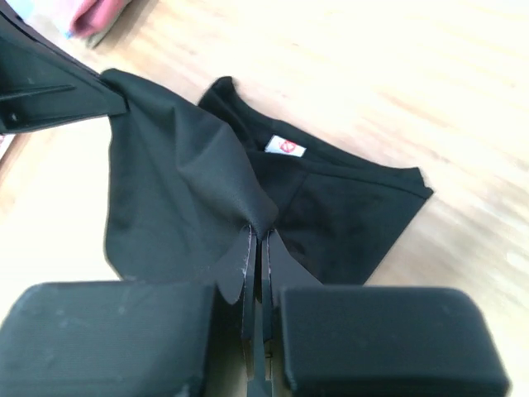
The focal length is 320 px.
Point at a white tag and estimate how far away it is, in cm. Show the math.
Location: (278, 145)
Edge pixels: (268, 143), (304, 152)
Size in the image = sqrt((304 - 268)^2 + (152 - 143)^2) = 37 px
Actual size ≈ 3.4 cm
Depth = focal length * actual size / size in the image = 320 * 3.4 / 37 = 29.4 cm
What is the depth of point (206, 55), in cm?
35.3
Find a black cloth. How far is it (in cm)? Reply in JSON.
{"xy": [195, 178], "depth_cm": 17.8}
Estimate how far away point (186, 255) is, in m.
0.25
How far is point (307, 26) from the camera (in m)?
0.31
